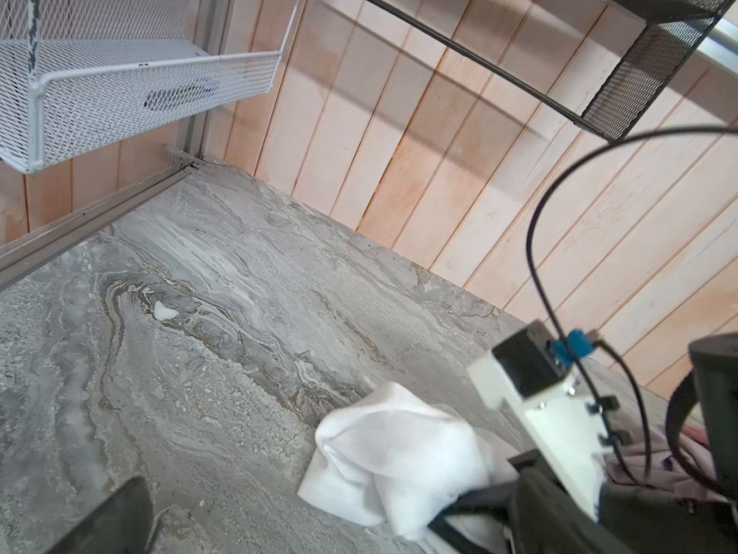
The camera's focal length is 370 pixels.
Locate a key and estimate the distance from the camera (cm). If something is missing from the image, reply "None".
None
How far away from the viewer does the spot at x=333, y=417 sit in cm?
around 25.1 cm
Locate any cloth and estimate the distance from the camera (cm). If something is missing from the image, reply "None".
x=390, y=452, 22.8 cm
